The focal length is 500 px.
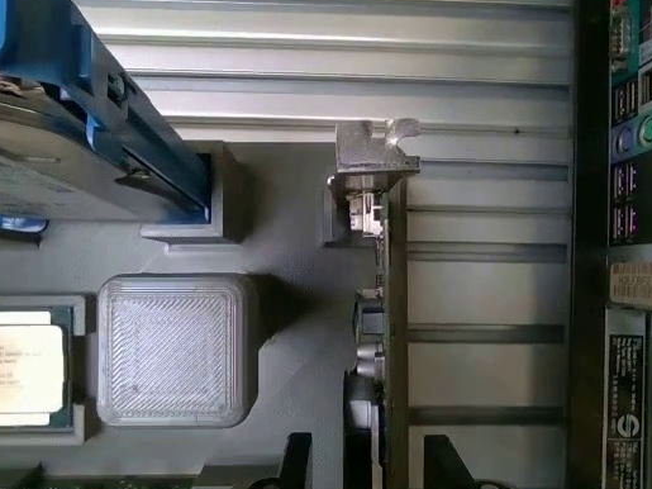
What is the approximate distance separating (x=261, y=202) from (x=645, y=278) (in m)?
0.165

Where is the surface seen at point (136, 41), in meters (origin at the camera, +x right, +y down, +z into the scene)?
(-0.092, -0.098, 0.244)

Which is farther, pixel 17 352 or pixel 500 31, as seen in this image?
pixel 500 31

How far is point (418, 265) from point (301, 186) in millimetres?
67

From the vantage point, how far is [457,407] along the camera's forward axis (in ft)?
0.774

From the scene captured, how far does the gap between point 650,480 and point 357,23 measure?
249mm

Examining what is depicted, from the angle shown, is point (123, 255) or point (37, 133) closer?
point (37, 133)

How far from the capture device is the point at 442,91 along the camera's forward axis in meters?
0.245

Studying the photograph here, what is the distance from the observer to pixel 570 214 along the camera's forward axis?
0.732 feet

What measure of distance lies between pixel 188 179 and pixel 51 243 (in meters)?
0.101

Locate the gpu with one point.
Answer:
[396,332]

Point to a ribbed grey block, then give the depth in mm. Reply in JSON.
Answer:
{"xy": [176, 350], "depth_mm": 89}

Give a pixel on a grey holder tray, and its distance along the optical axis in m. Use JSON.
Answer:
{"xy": [285, 370], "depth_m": 0.230}

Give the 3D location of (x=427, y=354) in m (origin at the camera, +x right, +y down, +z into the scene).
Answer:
(0.049, 0.053, 0.238)

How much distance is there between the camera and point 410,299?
239 millimetres

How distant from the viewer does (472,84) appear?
0.806 feet

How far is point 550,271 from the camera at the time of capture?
0.240 meters

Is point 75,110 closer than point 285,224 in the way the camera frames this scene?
Yes

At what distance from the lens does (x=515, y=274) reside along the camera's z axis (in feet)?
0.788

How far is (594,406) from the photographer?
216 mm

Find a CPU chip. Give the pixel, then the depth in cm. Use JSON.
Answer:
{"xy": [17, 366], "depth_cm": 21.3}
